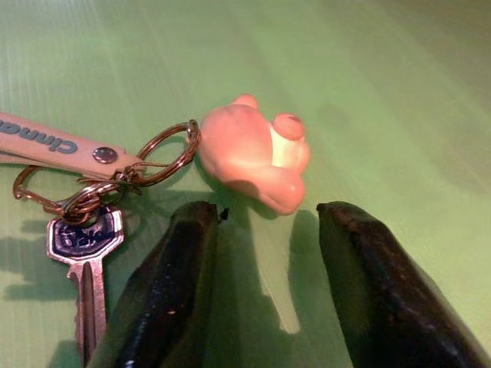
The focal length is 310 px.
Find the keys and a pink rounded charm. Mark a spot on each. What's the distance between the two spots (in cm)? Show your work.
Keys: pixel (80, 222), depth ≈ 9.7 cm
Pink rounded charm: pixel (253, 153), depth ≈ 10.6 cm
Gap across the image ≈ 5.9 cm
Depth gap = 10.6 − 9.7 = 0.9 cm
Straight-line distance = √(gap across the image² + depth gap²) = √(5.9² + 0.9²) = 6.0 cm
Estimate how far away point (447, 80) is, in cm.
19.2
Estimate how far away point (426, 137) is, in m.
0.156
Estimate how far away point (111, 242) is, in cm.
9.6
